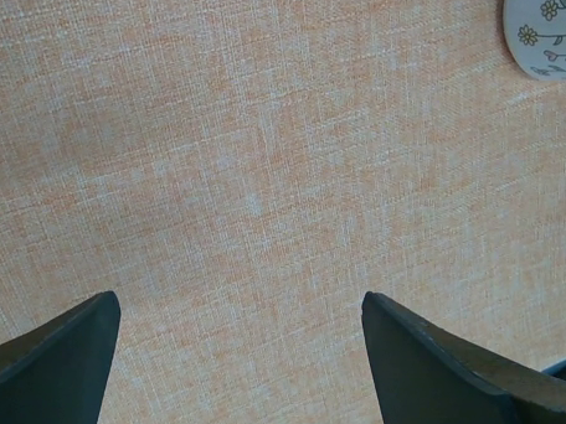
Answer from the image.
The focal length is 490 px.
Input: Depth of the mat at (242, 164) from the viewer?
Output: about 9.7 in
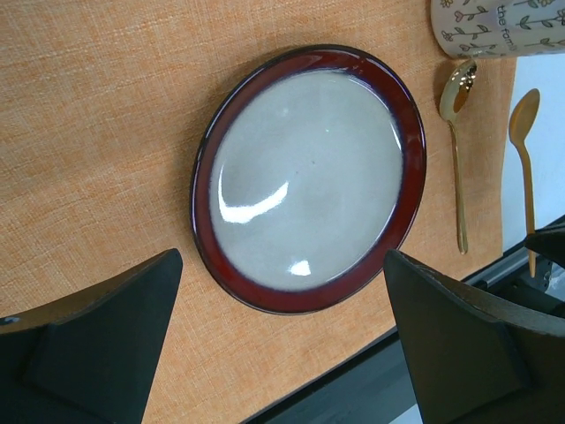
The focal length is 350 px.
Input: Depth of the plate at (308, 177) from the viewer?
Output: about 10.2 in
